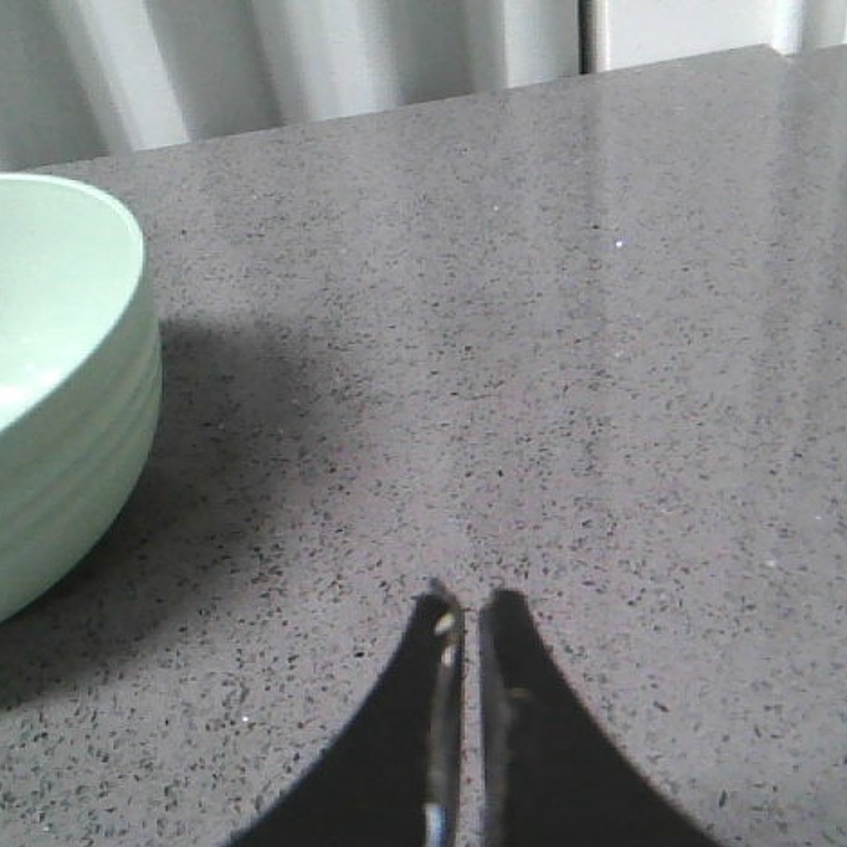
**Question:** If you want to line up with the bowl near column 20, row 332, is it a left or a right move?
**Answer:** Left.

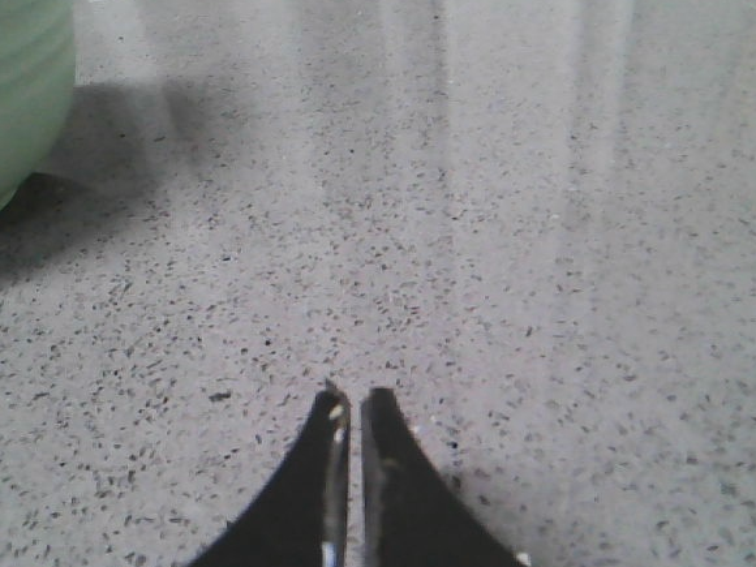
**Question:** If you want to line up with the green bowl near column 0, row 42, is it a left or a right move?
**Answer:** Left.

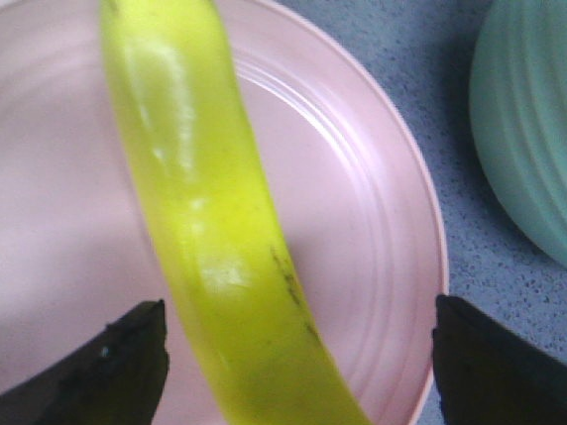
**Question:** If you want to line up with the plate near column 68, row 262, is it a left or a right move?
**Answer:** Left.

